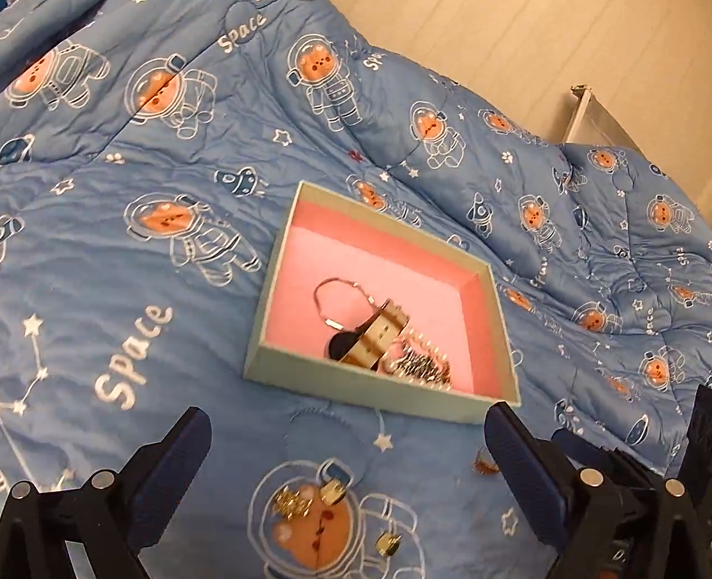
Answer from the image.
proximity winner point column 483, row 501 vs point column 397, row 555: point column 397, row 555
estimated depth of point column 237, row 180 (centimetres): 33
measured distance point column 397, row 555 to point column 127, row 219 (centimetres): 30
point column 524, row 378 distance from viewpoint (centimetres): 33
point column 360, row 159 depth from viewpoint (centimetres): 45
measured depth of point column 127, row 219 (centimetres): 22
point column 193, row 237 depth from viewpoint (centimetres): 24
